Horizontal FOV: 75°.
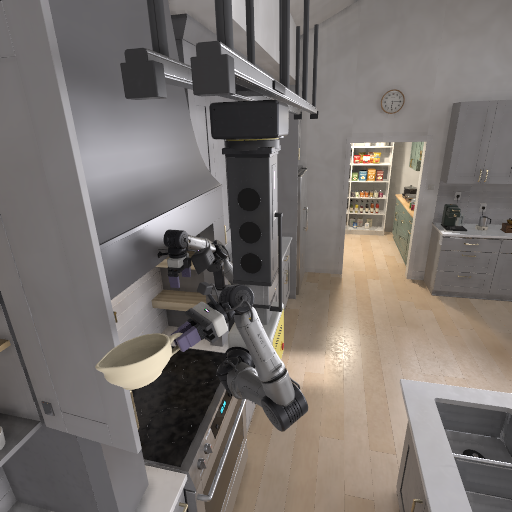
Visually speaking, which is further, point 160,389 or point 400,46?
point 400,46

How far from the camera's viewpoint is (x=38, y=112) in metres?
0.662

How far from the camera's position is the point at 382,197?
23.482ft

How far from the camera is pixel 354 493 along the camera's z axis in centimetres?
225.0

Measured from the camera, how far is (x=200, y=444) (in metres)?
1.561

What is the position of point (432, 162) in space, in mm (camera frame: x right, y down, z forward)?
(2473, -1310, 4670)

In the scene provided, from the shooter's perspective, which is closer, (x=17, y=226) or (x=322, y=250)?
(x=17, y=226)

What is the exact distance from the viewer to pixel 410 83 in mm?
4402

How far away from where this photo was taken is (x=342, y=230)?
5.290 meters

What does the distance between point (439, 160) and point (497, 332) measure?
7.745 ft

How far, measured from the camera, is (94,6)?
3.527ft

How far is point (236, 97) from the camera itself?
1137mm

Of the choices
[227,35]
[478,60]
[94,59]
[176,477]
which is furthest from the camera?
[478,60]

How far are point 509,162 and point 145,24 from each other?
461.3 centimetres

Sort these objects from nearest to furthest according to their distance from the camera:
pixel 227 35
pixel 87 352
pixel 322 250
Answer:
pixel 227 35 < pixel 87 352 < pixel 322 250

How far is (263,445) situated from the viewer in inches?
102.75

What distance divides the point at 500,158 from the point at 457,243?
115.7cm

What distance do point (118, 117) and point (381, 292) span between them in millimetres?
4528

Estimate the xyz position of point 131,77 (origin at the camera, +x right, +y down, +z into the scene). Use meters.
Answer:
(-0.229, -0.329, 0.614)

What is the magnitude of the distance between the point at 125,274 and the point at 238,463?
172.9 cm

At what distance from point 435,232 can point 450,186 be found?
0.672 m

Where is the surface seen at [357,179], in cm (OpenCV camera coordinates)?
(217.4, -163.9, 714.0)

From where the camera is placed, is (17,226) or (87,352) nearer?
(17,226)
